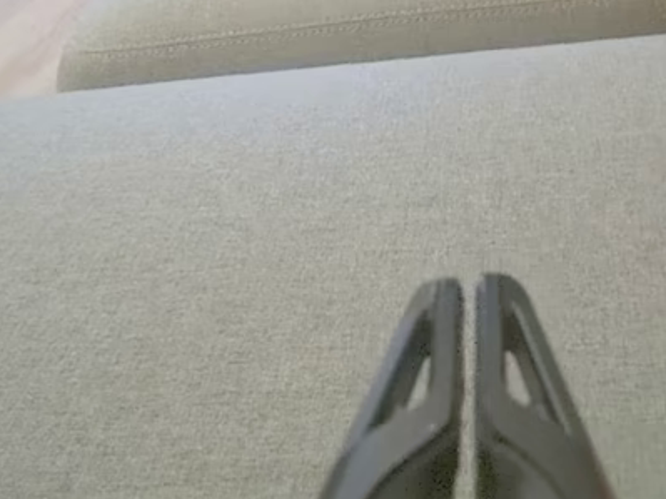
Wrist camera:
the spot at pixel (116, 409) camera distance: 29.5 cm
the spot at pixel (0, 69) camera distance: 172.9 cm
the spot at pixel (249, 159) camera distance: 40.7 cm
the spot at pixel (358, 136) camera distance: 40.4 cm
